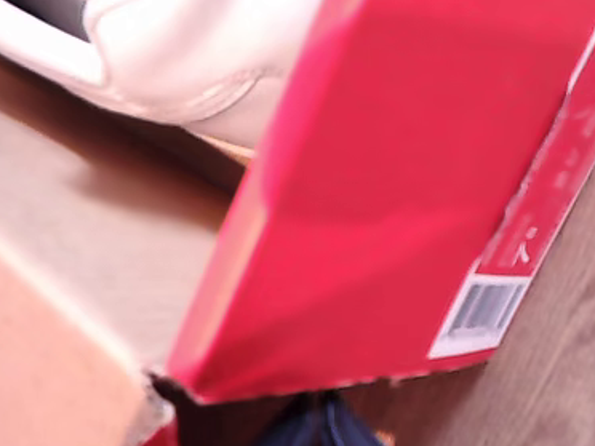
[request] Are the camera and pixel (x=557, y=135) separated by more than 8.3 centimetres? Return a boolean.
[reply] true
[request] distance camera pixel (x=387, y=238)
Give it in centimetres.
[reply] About 10.8 centimetres from the camera.
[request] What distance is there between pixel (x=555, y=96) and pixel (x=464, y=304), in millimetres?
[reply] Around 43 millimetres.
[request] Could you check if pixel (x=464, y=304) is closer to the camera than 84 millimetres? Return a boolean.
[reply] false
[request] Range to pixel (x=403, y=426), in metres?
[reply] Somewhere near 0.201 metres.
